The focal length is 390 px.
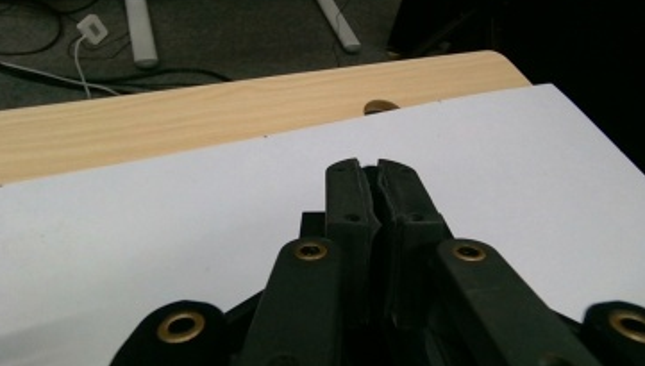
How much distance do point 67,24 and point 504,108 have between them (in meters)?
1.46

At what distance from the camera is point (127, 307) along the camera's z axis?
0.841 ft

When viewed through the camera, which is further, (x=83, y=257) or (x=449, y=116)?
(x=449, y=116)

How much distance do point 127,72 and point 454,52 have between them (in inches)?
44.85

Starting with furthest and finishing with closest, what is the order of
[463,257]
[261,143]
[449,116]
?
[449,116] → [261,143] → [463,257]

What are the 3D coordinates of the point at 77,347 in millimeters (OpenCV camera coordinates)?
(-148, 99, 239)

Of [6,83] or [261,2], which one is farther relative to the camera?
[261,2]

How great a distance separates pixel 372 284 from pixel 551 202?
0.35 metres

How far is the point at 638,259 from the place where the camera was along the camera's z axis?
1.157ft

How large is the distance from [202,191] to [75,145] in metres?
0.13

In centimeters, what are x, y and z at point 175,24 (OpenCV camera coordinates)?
(-53.4, -58.1, 144.4)

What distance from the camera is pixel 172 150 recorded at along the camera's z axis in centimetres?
35.9

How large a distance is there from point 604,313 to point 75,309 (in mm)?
284

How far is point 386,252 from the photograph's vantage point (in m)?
0.09

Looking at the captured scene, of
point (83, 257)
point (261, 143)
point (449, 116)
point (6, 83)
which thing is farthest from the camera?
point (6, 83)

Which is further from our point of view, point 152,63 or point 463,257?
point 152,63

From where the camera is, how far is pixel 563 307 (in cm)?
30.8

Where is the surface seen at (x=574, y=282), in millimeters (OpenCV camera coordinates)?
(220, 87, 325)

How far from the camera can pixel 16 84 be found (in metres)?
1.16

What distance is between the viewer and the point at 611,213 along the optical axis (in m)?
0.38

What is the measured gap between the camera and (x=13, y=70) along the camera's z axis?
1.18m

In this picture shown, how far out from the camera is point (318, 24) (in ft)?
5.29

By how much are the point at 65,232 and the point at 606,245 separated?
1.505 ft
